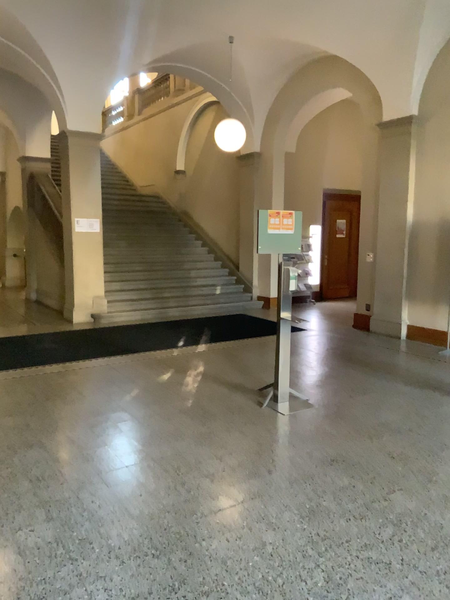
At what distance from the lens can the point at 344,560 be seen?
2.46 meters

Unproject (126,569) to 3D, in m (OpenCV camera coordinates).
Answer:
(-0.46, 1.30, 2.36)

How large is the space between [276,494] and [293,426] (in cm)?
111

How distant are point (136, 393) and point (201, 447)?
1410mm

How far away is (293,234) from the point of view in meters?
4.66

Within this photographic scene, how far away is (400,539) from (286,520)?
604 mm

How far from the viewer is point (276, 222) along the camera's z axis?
15.0 feet

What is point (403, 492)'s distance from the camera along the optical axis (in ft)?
10.2

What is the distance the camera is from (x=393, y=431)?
4.05 meters

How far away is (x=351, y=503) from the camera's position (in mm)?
2959

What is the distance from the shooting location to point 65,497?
298 cm

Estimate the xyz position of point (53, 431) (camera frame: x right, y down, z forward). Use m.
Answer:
(-1.34, 1.08, 3.94)

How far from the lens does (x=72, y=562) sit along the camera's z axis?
2.39 meters

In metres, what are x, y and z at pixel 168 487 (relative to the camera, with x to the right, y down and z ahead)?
(-0.34, 1.21, 3.11)

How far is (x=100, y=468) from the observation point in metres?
3.34
